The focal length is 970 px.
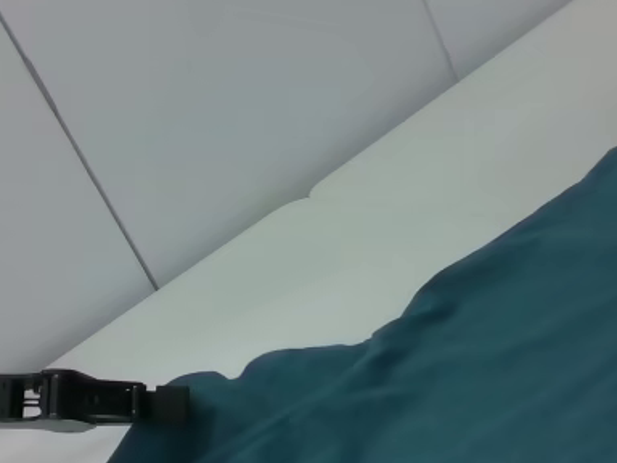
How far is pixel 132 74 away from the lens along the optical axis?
846 millimetres

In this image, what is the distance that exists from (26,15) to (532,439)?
1.831ft

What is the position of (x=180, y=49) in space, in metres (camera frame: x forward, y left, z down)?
(0.864, 0.114, -0.163)

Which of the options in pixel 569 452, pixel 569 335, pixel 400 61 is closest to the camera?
pixel 569 452

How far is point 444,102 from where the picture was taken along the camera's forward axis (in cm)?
96.3

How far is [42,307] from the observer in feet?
2.750

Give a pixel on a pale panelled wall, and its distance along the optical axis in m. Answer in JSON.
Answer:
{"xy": [208, 47], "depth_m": 0.876}

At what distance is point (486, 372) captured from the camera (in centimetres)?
48.2

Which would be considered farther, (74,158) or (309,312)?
(74,158)

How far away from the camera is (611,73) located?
2.688ft

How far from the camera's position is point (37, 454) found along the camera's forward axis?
26.26 inches

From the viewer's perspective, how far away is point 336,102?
95.2 centimetres

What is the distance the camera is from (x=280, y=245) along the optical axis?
81.8cm

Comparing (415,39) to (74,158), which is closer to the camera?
(74,158)

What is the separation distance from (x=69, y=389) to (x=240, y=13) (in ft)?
1.592

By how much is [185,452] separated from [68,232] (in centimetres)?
35.5

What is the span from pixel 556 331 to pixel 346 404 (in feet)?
0.372

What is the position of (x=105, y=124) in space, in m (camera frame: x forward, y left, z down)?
(0.841, 0.177, -0.093)
